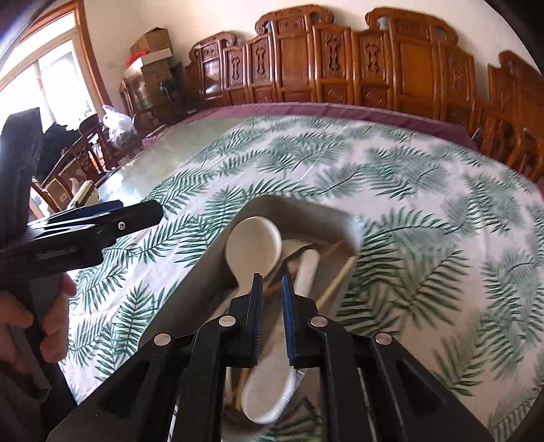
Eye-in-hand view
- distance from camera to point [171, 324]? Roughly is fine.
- ~16 cm
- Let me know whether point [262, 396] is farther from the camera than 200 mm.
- no
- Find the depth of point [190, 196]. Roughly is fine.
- ~35 cm
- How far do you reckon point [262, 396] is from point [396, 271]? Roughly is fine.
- ~17 cm
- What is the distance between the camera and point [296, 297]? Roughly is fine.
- ~10 cm
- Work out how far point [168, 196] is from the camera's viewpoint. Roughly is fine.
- ~37 cm
